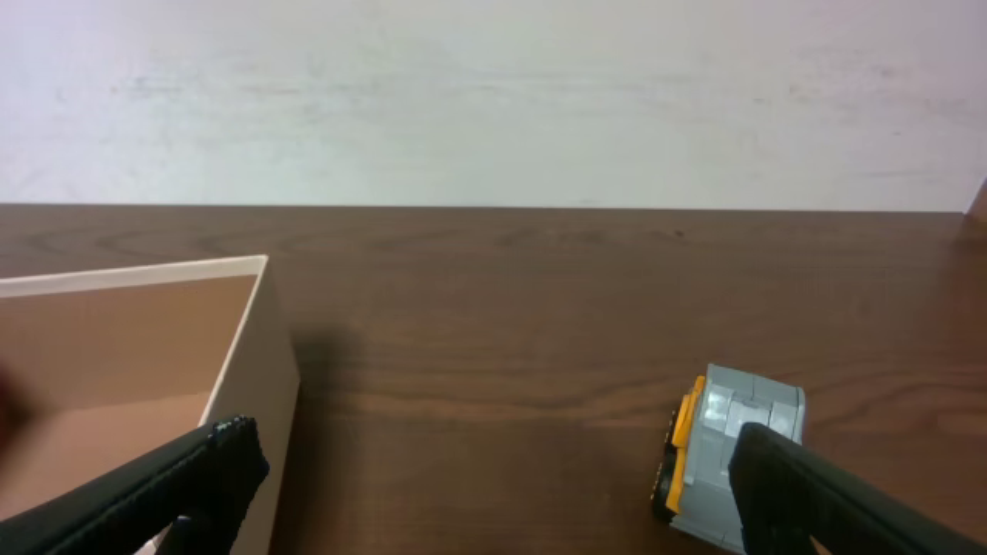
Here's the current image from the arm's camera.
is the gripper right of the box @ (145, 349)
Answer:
yes
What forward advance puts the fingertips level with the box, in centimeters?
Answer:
19.0 centimeters
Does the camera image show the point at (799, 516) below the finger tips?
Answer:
yes
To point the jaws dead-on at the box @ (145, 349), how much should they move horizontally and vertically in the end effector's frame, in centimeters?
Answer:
left by 21.6 centimeters, down by 10.0 centimeters
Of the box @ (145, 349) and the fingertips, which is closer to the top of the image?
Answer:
the box @ (145, 349)
